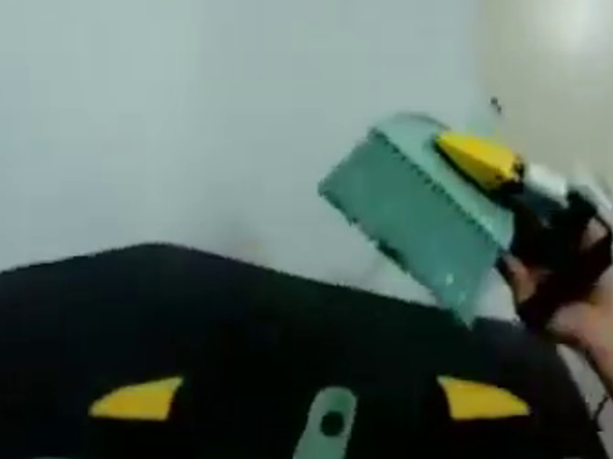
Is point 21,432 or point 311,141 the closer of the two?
point 21,432

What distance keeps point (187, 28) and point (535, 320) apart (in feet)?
2.392

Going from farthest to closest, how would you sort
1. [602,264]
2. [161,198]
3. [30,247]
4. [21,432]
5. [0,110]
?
[161,198] > [30,247] > [0,110] > [602,264] > [21,432]

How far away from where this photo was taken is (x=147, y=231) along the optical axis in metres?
0.682

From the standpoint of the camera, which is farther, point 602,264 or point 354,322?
point 354,322

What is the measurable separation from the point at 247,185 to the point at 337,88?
22.2 centimetres

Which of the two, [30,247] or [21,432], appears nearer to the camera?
[21,432]

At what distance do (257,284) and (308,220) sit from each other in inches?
5.37

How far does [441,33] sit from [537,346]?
465 millimetres

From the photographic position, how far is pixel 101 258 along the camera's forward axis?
545mm

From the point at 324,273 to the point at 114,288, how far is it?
324 millimetres

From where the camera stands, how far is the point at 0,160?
1.249ft

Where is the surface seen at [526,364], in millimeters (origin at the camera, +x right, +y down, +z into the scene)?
(245, 157, 363)

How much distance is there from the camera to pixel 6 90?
36.1 cm

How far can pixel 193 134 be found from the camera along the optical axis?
0.680 m

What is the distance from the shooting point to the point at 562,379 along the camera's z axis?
32.4cm

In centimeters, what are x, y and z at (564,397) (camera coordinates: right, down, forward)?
(25.1, 17.1, 28.9)

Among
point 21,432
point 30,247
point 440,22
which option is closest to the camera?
point 21,432

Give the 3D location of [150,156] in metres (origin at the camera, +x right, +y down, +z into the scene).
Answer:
(-0.285, -0.130, 0.654)

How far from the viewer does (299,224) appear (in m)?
0.626

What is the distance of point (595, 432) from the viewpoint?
0.740 feet

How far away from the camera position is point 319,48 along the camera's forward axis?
22.76 inches

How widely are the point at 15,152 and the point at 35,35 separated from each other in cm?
16.2
